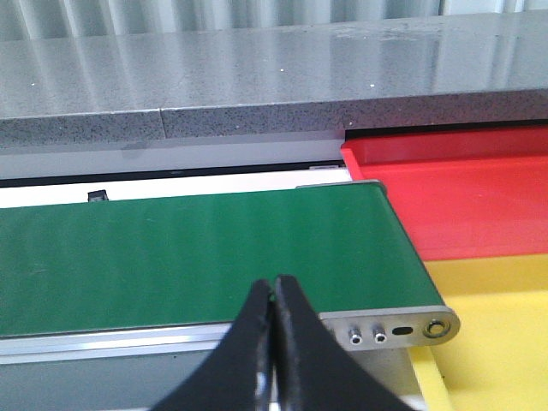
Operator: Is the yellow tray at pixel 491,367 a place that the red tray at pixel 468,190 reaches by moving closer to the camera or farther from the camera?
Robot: Closer.
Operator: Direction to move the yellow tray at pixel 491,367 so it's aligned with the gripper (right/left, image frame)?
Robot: Left.
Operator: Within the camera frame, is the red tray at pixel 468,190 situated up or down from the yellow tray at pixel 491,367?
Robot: Up.
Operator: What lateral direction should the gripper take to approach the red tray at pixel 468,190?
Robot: Right.
